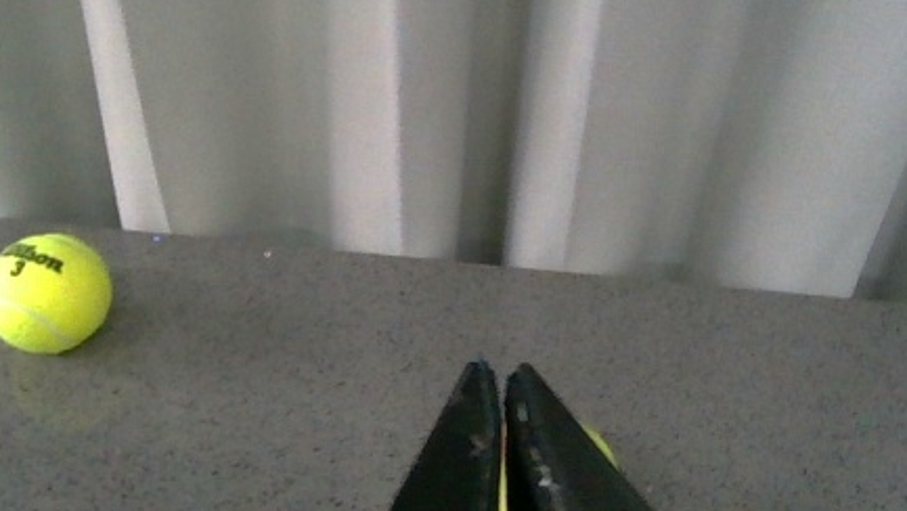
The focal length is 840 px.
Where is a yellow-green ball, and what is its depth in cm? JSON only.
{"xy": [47, 292], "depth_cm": 45.2}
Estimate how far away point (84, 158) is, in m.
0.596
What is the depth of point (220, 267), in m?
0.566
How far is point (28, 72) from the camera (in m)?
0.555
